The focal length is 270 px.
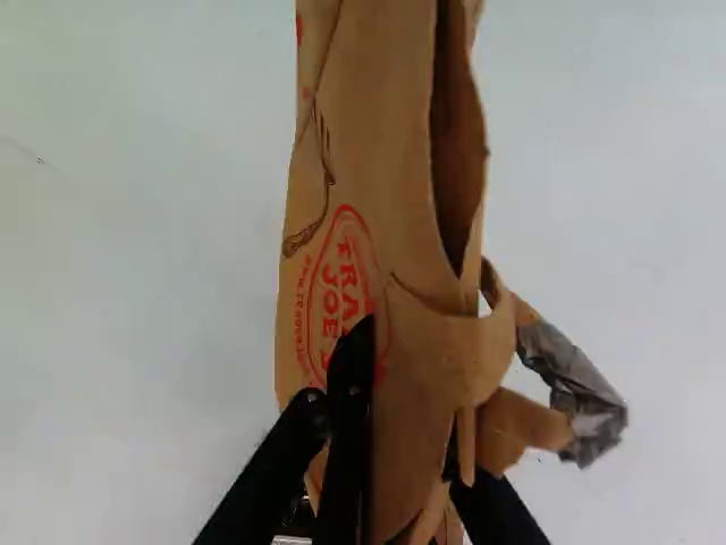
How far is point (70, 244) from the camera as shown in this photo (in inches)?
27.38

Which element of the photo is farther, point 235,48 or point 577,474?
point 577,474

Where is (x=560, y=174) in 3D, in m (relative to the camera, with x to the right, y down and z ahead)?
(0.474, -0.278, 0.673)

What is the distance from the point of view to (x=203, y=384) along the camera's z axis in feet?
2.421

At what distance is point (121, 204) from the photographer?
2.249 feet

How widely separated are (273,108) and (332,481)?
0.792 meters

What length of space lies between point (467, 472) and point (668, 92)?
1064 millimetres

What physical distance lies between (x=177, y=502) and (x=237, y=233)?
811 millimetres

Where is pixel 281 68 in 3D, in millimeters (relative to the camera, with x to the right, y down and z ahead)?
(-221, -525, 650)

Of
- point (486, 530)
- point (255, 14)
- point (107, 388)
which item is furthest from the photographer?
point (107, 388)

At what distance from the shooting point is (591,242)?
0.690 metres

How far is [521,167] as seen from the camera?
672 millimetres

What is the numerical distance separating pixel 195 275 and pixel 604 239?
1066mm

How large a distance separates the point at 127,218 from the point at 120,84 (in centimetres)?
33.3

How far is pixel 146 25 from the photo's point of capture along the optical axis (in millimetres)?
637

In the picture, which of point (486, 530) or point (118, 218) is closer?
point (486, 530)

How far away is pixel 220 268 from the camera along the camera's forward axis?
70.4 cm

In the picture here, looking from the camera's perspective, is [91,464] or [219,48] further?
[91,464]

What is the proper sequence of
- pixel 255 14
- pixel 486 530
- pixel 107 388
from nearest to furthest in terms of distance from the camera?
1. pixel 486 530
2. pixel 255 14
3. pixel 107 388

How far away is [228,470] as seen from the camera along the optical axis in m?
0.766

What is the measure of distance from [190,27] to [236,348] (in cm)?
80.9

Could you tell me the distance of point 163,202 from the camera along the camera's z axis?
685 millimetres

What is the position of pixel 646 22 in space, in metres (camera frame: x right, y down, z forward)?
(0.691, -0.663, 0.627)
